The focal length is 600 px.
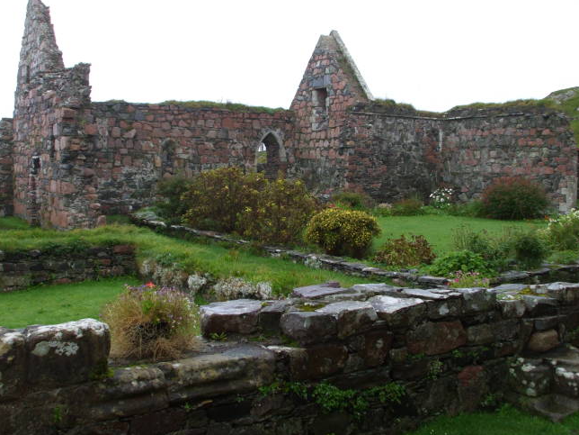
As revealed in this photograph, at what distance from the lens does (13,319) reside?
8.07 m

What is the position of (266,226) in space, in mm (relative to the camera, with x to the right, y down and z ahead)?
(-471, 184, 12241)

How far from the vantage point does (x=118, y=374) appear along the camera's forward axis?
412cm

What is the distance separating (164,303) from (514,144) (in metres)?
17.4

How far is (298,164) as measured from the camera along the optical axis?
21347 millimetres

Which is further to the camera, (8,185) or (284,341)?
(8,185)

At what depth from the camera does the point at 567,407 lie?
5874 mm

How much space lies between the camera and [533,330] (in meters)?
6.43

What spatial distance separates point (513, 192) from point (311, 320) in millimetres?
14750

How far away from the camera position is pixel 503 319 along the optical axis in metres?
6.20

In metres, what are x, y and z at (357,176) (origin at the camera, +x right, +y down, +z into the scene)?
(2.24, -1.36, 19.65)

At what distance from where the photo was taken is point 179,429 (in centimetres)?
423

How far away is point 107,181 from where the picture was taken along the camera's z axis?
1744 cm

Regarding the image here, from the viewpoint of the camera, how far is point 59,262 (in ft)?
35.6

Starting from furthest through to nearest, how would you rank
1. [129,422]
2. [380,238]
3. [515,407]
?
[380,238] > [515,407] > [129,422]

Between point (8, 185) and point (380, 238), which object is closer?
point (380, 238)

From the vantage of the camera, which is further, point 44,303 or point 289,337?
point 44,303

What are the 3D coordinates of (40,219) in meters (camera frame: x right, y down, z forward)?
(-7.37, 0.05, 17.53)

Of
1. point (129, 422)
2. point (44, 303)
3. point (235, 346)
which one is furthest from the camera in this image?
point (44, 303)

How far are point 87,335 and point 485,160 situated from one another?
18.7 metres

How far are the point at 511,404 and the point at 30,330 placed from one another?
180 inches

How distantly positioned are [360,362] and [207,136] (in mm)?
14878

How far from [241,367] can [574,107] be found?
194ft
